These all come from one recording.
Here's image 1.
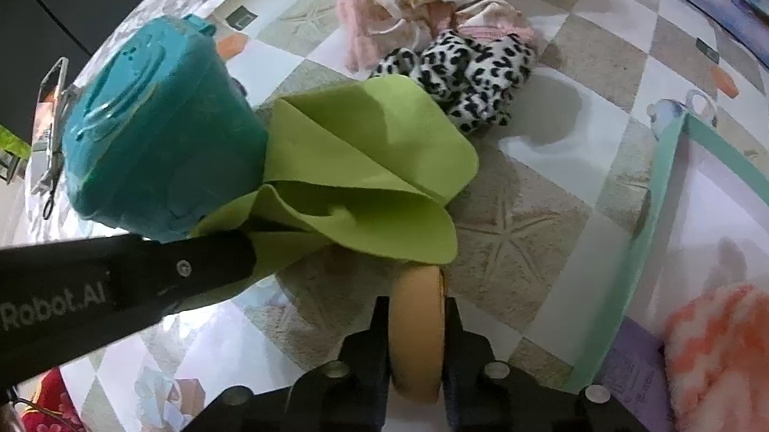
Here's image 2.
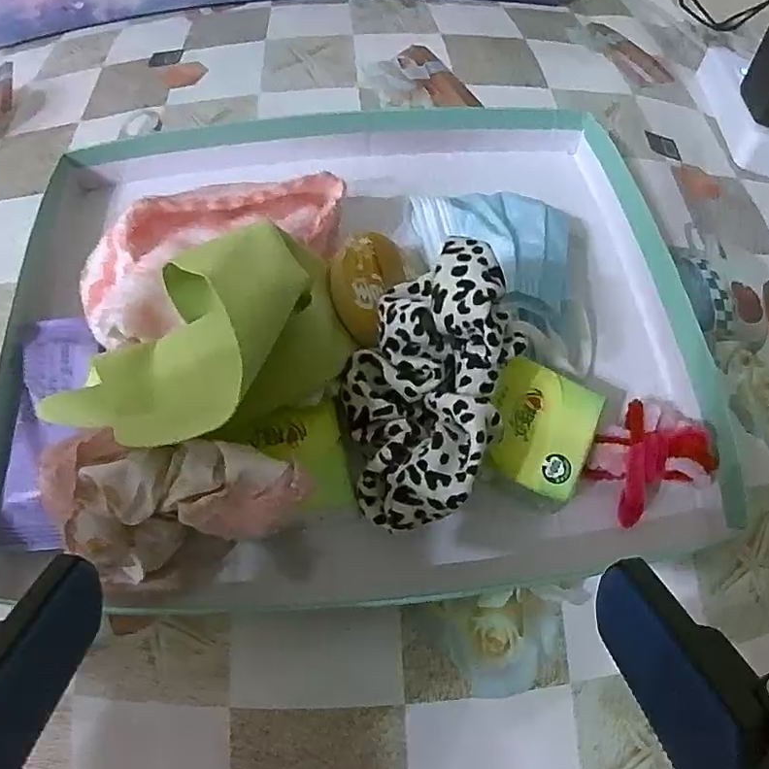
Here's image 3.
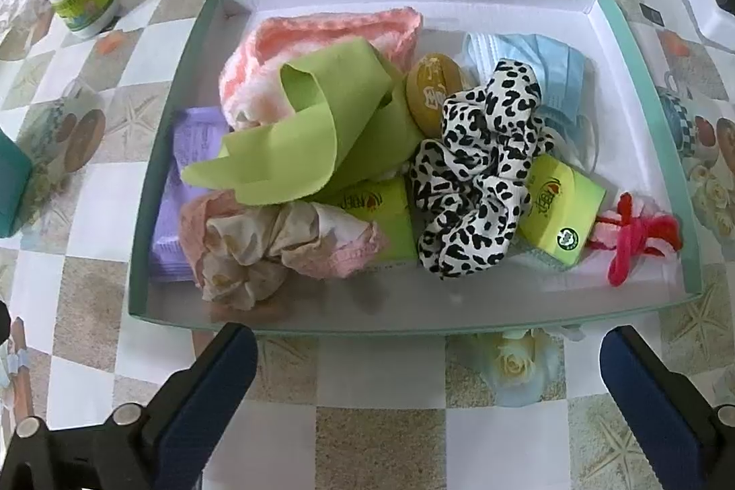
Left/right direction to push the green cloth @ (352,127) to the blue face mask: right.
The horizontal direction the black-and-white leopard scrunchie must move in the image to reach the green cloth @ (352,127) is left.
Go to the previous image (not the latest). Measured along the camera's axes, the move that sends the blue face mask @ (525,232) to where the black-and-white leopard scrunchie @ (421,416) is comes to 5.2 centimetres to the left, 7.7 centimetres down and 4.6 centimetres back.
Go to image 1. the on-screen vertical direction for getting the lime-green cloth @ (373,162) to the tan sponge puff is down
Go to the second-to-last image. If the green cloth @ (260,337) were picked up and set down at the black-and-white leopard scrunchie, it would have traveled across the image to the right.
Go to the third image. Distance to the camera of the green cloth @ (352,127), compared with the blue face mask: closer.
